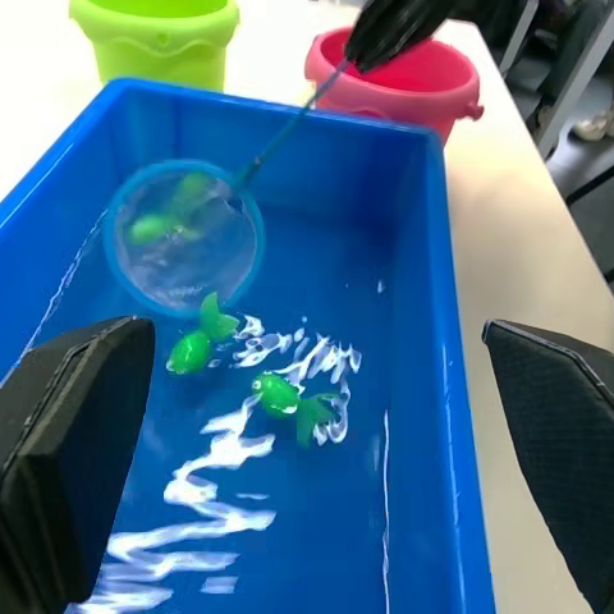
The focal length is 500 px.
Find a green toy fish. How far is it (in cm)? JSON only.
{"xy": [188, 357], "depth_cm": 21.3}
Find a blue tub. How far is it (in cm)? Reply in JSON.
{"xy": [388, 261], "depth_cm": 28.5}
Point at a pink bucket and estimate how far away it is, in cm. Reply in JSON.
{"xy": [430, 96], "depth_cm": 27.2}
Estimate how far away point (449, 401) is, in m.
0.154
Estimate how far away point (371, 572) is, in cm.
17.6
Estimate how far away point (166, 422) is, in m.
0.204
